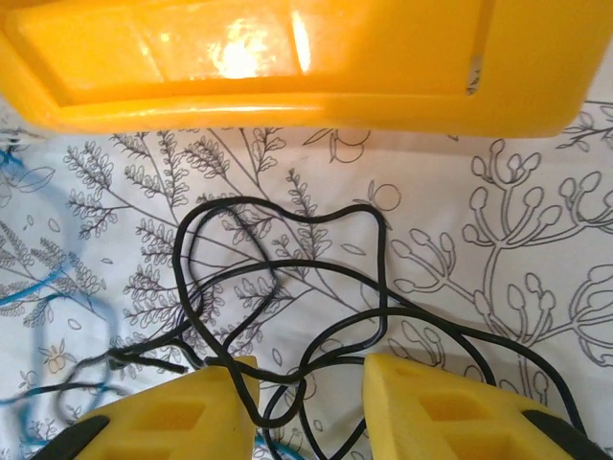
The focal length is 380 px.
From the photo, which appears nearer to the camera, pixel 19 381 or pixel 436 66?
pixel 436 66

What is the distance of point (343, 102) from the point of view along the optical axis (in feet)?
0.21

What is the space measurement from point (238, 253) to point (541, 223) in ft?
0.26

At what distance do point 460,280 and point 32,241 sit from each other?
0.15 m

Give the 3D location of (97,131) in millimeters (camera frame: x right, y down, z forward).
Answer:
(-52, -24, 91)

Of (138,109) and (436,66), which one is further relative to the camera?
(138,109)

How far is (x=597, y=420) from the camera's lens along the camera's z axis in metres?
0.08

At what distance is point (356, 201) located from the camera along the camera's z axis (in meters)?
0.10

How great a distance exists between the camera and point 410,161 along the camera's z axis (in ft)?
0.30

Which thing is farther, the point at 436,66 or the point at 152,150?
the point at 152,150

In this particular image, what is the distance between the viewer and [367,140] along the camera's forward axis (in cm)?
9.7

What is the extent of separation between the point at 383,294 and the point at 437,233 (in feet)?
0.07

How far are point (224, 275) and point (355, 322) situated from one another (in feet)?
0.13

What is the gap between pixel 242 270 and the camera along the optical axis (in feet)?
0.35

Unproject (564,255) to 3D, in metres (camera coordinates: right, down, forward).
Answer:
(0.056, 0.006, 0.081)

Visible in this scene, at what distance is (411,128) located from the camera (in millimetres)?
67

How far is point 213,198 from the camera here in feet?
0.37
